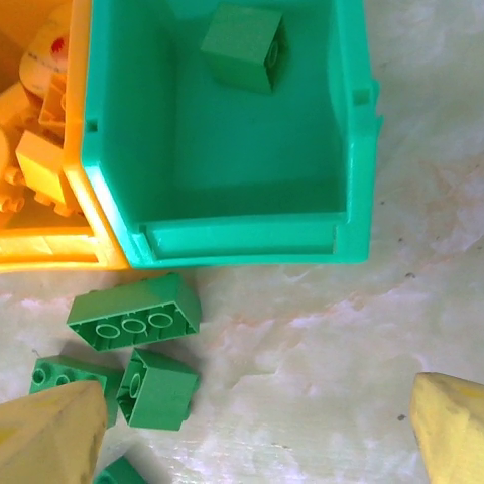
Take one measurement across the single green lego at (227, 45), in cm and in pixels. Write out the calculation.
True span ≈ 4.2 cm
Edges: (201, 41), (276, 53)
Span in the image = √((276 - 201)² + (53 - 41)²) = 76 px
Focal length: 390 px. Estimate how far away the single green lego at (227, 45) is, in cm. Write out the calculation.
Depth = focal length · true span / span in the image = 390 · 4.2 / 76 = 21.6 cm
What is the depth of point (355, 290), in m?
0.211
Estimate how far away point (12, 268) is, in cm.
22.0
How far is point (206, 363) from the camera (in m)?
0.223
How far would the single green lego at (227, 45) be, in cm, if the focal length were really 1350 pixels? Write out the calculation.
Depth = focal length · true span / span in the image = 1350 · 4.2 / 76 = 74.6 cm
